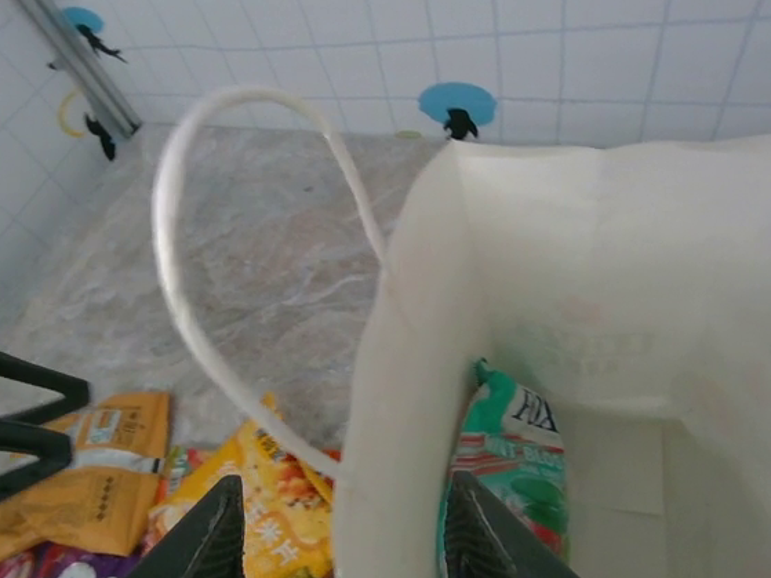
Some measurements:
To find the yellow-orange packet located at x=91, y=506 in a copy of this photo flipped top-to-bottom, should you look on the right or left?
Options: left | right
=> left
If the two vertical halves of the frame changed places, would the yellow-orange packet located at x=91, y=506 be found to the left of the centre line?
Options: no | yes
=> no
